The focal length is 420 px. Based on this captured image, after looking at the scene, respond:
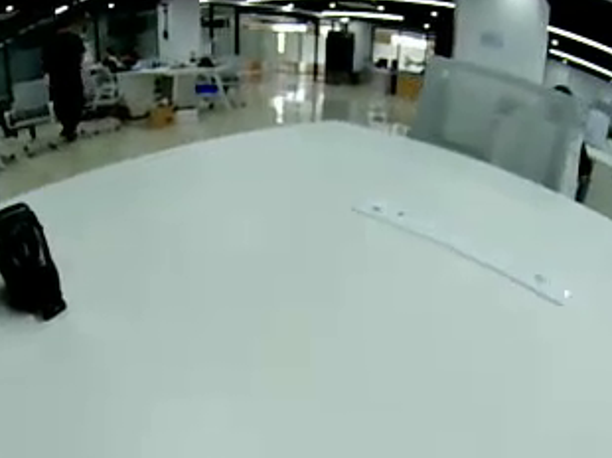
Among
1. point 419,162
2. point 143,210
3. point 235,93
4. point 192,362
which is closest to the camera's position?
point 192,362

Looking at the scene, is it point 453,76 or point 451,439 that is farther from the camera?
point 453,76

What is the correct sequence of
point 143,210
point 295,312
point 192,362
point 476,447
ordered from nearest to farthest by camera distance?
1. point 476,447
2. point 192,362
3. point 295,312
4. point 143,210

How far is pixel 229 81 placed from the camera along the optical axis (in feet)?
16.586

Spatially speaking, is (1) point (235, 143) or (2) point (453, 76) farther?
(2) point (453, 76)

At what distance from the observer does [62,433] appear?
19.6 centimetres

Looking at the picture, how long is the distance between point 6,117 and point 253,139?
4.690 m

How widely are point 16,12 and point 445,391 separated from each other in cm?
674.2

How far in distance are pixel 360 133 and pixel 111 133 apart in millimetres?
3909

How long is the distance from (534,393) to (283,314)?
212 millimetres

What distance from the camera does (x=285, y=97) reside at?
5.221 m

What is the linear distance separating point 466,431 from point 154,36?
21.098ft

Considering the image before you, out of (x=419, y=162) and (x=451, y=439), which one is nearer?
(x=451, y=439)

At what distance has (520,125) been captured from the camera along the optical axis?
40.49 inches

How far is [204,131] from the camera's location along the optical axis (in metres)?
3.967

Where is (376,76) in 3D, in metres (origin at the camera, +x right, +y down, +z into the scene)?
(1.059, -2.263, 5.788)

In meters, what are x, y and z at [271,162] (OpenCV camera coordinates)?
(-0.054, -0.111, 0.690)

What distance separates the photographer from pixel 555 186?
0.965 meters

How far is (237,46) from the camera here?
563.3cm

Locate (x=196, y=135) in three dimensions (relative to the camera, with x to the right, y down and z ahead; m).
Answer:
(-0.995, -0.923, 3.829)

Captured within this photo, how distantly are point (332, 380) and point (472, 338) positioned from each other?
0.452ft

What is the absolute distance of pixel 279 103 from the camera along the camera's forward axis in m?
4.988

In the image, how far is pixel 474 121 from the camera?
1.107 metres
